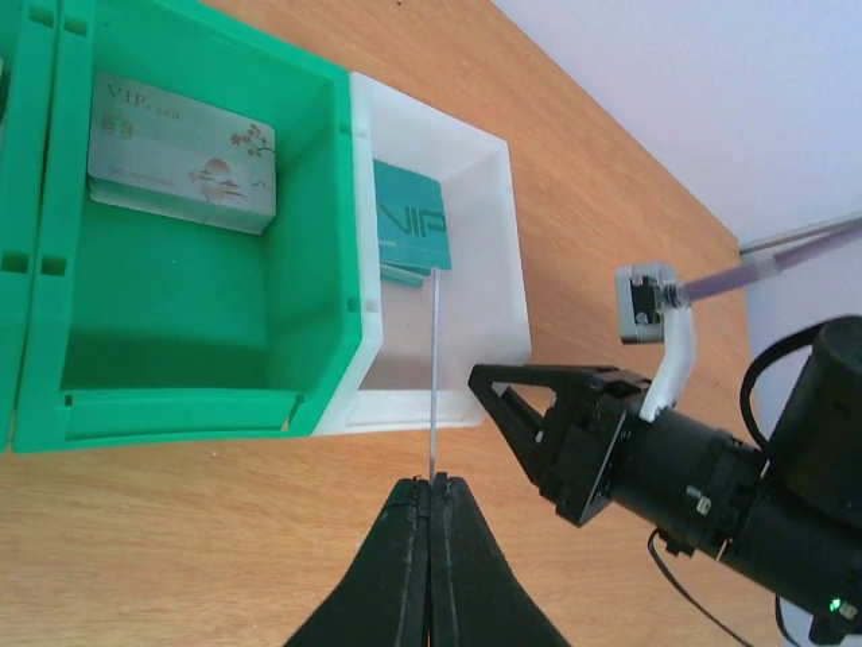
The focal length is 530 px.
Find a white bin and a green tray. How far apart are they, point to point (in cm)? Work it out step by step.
White bin: pixel (367, 394), depth ≈ 26.3 cm
Green tray: pixel (178, 329), depth ≈ 25.8 cm
Offset in the image plane ≈ 9.8 cm
Depth offset = 26.3 − 25.8 = 0.5 cm
Straight-line distance = √(offset in the image plane² + depth offset²) = √(9.8² + 0.5²) = 9.8 cm
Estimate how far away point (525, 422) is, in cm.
30.0
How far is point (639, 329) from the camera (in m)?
0.258
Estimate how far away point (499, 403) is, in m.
0.304
